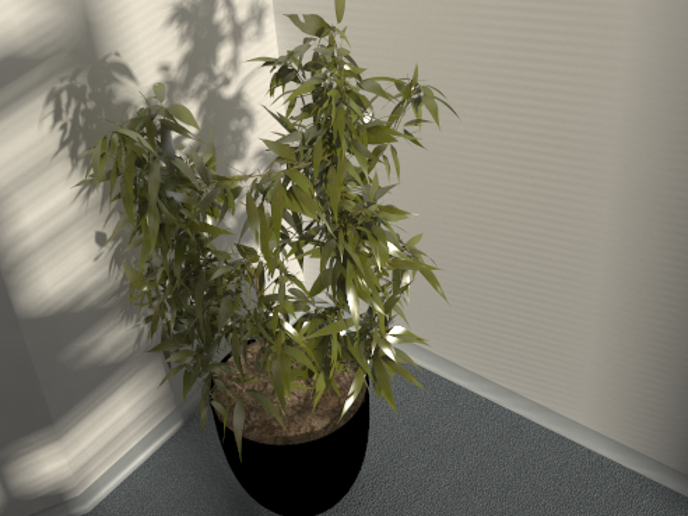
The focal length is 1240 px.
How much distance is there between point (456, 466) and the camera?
8.98 ft

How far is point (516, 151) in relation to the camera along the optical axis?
2431 millimetres

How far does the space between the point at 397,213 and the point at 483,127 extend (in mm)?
383

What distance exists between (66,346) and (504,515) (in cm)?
99

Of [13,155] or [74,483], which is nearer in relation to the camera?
[13,155]

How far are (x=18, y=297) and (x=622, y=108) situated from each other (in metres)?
1.16

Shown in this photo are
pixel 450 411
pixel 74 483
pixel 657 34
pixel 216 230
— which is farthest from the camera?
pixel 450 411

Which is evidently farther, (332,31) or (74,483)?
(74,483)

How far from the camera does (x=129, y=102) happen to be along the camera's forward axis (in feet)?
7.85

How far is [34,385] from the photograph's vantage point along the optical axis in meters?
2.47

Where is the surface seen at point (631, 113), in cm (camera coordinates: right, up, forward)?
(51, 25, 221)

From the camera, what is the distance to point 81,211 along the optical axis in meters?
2.39

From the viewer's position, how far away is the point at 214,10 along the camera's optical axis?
2498mm

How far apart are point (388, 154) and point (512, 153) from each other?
0.33 m

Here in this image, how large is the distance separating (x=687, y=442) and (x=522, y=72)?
873 millimetres

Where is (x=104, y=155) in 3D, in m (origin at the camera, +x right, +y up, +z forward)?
(-0.39, 0.17, 2.06)

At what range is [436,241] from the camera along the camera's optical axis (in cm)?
273

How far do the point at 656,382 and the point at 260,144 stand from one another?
100 centimetres

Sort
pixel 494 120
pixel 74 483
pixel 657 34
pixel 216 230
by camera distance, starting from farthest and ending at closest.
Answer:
pixel 74 483 > pixel 494 120 > pixel 216 230 > pixel 657 34

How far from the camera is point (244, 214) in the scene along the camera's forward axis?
2.83 m

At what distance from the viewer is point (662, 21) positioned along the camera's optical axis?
2.06m

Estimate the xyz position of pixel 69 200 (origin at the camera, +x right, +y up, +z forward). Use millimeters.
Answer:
(-516, 106, 2354)

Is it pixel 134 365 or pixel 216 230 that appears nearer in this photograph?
pixel 216 230
